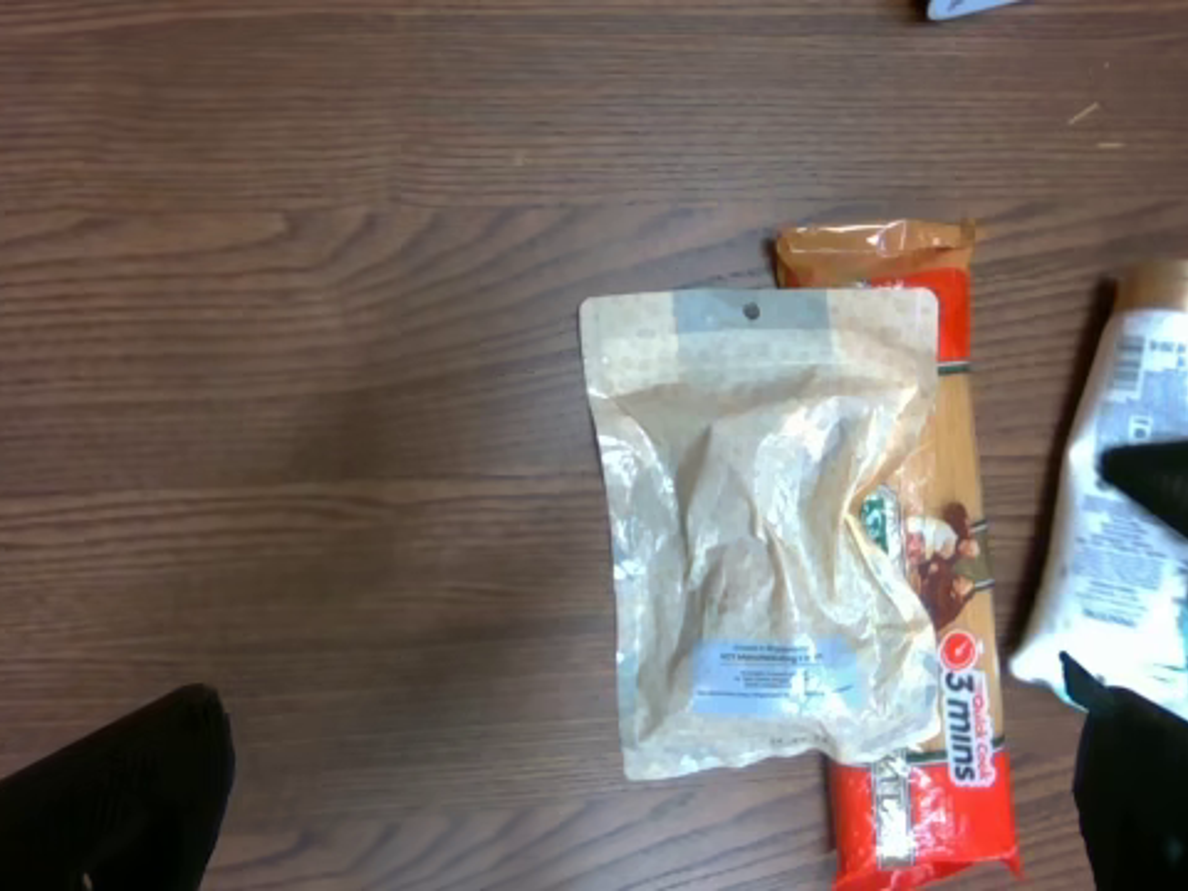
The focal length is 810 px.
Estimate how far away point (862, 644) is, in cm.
35.6
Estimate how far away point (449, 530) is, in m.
0.376
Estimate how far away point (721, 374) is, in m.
0.364
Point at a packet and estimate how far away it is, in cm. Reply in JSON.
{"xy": [763, 387], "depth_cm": 35.5}
